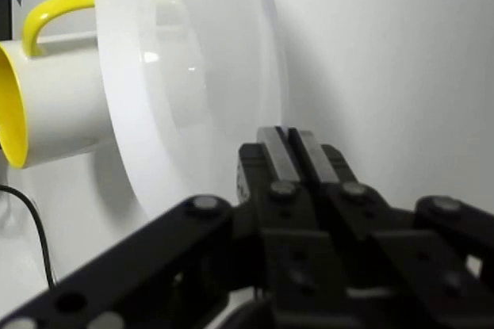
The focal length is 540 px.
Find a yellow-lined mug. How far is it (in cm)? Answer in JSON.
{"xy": [45, 86], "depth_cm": 31.4}
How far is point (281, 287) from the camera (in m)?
0.09
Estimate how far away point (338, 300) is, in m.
0.08
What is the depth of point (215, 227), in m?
0.11
